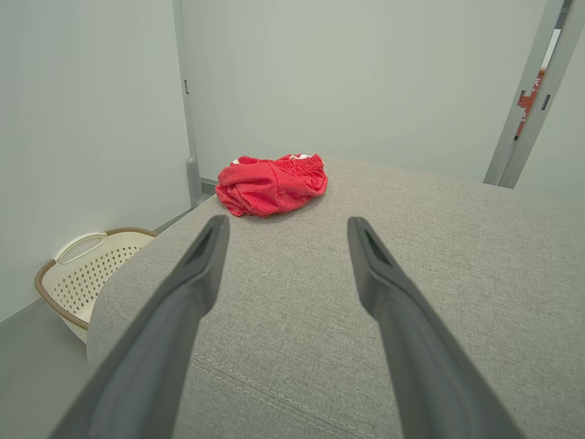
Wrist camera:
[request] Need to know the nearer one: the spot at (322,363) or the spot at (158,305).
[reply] the spot at (158,305)
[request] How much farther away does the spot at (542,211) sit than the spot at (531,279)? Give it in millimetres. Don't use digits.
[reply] one hundred twenty-seven millimetres
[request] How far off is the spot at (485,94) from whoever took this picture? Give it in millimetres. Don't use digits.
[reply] seven hundred thirty millimetres
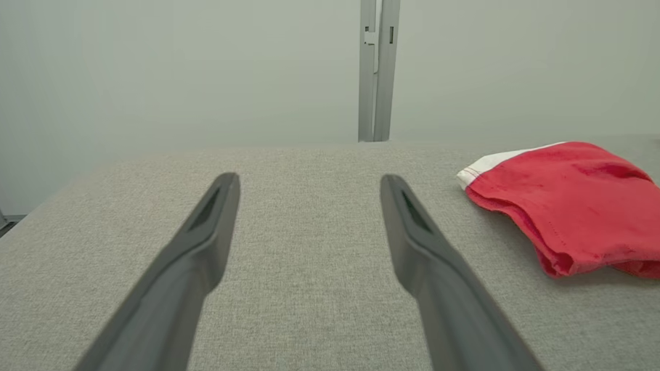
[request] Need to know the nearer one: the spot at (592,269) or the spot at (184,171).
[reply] the spot at (592,269)
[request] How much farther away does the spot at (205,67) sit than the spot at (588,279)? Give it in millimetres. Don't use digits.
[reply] four hundred sixty-seven millimetres
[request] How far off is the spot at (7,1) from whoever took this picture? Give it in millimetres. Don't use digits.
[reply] six hundred forty-six millimetres
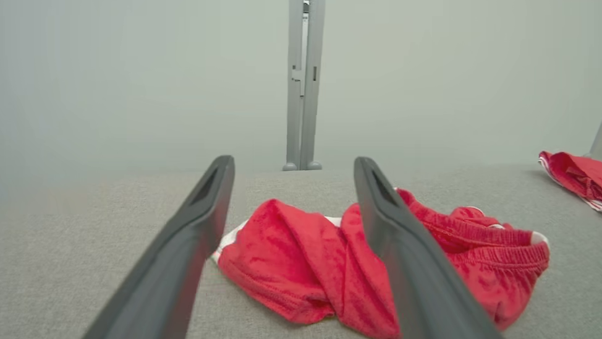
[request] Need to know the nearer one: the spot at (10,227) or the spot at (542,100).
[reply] the spot at (10,227)
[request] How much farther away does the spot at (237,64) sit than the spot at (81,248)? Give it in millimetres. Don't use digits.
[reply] three hundred eighty-two millimetres
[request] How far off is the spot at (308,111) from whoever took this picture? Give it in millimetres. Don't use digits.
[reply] seven hundred eighty-eight millimetres
